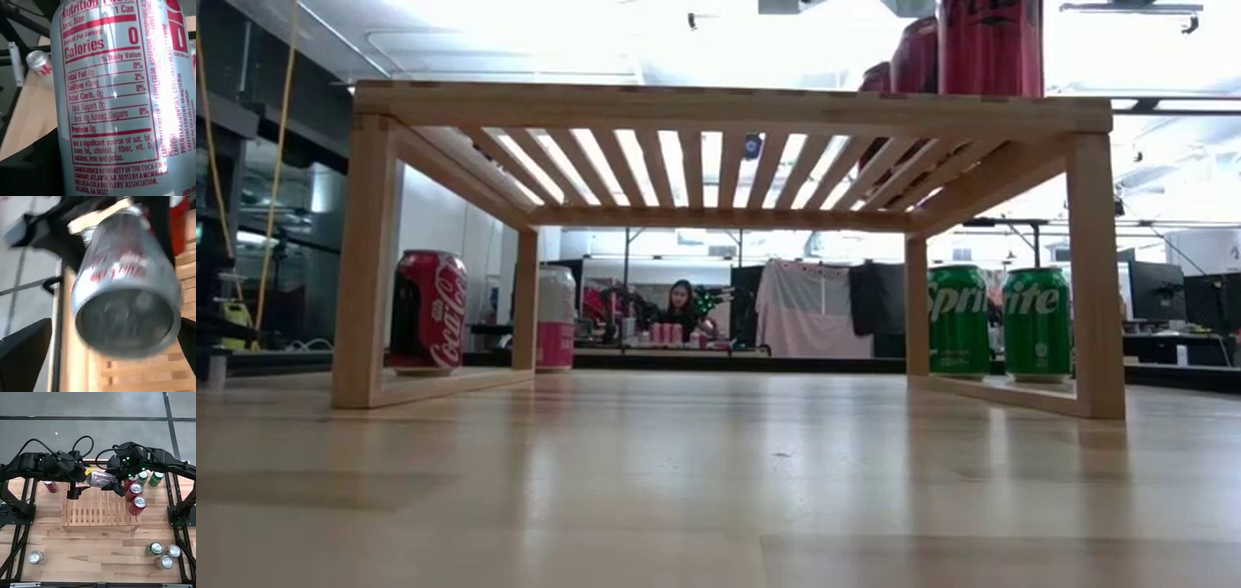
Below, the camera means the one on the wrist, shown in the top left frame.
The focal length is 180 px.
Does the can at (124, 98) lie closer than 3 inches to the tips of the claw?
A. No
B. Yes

B

